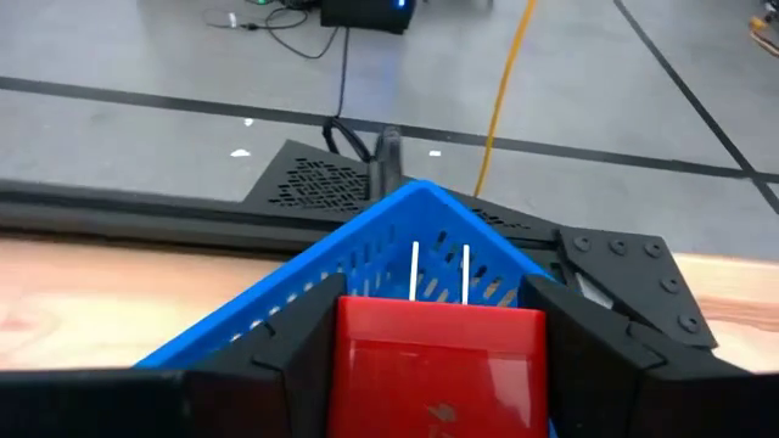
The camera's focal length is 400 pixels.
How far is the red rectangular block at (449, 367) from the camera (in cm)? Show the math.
True size ~ 4.2 cm
Opposite edges: (335, 367), (545, 367)
Size in the image = 545 - 335 = 210 px
Depth = focal length * true size / size in the image = 400 * 4.2 / 210 = 8.0 cm
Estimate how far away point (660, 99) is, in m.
2.033
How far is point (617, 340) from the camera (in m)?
0.066
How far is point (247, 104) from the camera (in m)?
1.454
